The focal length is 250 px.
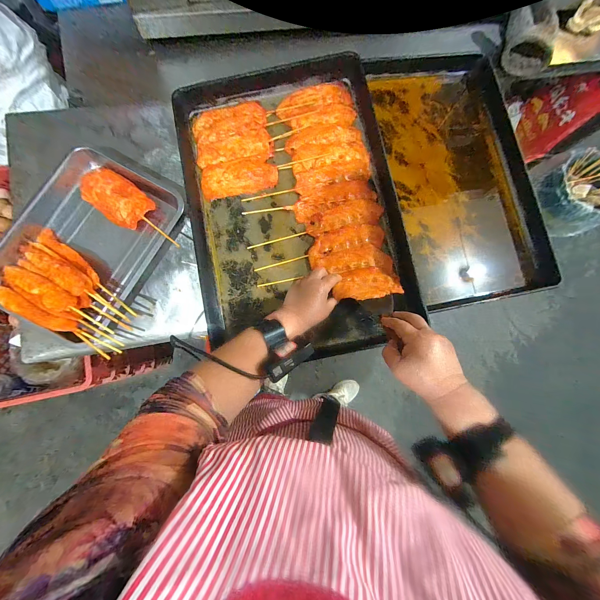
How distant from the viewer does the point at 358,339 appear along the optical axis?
497 mm

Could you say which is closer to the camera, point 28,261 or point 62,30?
point 28,261

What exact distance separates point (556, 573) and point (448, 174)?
684mm

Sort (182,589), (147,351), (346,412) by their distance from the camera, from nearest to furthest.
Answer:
1. (182,589)
2. (346,412)
3. (147,351)

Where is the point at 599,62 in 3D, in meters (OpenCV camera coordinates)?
(0.927, -0.737, 0.783)

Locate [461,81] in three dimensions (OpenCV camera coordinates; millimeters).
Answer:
(414, -560, 648)

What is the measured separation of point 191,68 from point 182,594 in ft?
3.307

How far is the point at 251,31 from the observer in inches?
27.64

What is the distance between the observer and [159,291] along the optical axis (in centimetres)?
52.3

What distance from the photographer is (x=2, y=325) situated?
0.765m

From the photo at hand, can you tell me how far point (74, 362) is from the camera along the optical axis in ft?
2.383

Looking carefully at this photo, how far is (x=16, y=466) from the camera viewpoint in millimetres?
1077

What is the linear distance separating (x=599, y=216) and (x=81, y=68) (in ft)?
6.460

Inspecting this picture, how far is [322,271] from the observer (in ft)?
1.483

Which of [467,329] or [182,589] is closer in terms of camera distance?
[182,589]

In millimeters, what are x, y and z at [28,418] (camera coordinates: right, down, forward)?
(-1190, 518, 1107)

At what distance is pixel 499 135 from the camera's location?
0.618 m

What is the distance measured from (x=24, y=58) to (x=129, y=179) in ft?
1.690

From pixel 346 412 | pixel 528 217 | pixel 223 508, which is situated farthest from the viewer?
pixel 528 217

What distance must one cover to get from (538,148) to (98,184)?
1.839 metres

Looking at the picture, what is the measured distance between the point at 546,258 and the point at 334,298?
0.504 m

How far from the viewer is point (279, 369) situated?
336 mm

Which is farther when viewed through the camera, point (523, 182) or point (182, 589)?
point (523, 182)
